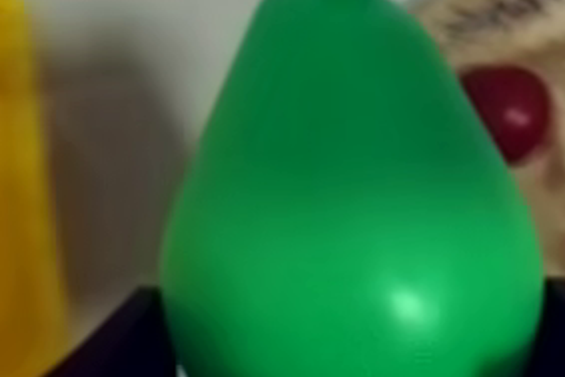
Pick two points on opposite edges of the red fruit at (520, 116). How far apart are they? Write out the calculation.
True size ≈ 4.6 cm
Opposite edges: (492, 65), (538, 147)
Size in pixels = √((538 − 492)² + (147 − 65)²) = 94 px
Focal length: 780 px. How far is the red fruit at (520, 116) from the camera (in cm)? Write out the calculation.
Depth = focal length × true size / size in pixels = 780 × 4.6 / 94 = 38.2 cm
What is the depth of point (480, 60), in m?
0.404
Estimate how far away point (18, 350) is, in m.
0.369
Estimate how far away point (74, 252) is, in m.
0.384
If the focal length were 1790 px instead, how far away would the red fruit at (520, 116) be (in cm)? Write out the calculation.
Depth = focal length × true size / size in pixels = 1790 × 4.6 / 94 = 87.6 cm
